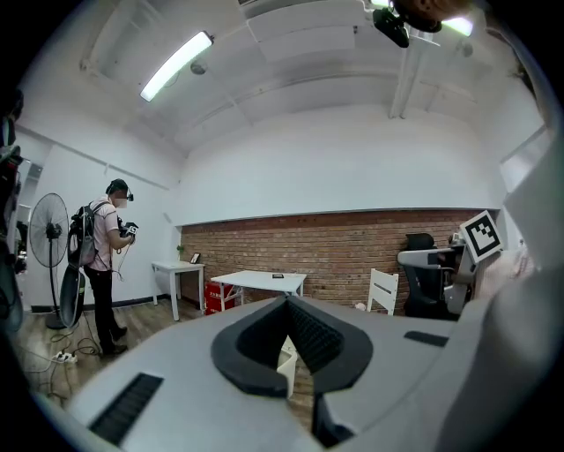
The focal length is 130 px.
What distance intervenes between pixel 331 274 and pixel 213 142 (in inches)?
114.40

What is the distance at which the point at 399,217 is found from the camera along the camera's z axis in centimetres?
118.6

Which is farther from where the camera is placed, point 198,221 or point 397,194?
point 198,221

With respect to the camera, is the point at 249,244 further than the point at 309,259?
Yes

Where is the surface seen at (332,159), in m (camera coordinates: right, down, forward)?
(0.556, -0.782, 1.371)

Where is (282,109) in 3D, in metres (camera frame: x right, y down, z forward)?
(-0.024, -1.789, 1.606)

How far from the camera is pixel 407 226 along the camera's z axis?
3.748 feet

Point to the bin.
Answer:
[286,360]

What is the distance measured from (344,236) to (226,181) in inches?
68.74

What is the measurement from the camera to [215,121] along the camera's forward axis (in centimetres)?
172.3

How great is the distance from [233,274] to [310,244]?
902 mm

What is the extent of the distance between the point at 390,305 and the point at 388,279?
0.574ft

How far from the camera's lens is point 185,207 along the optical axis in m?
2.039

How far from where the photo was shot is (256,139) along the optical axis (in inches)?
69.51

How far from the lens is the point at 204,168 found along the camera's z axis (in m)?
2.038

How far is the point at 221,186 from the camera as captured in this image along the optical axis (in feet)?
5.948

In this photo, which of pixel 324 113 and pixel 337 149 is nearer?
pixel 337 149

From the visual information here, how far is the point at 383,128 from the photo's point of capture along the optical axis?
3.990 ft
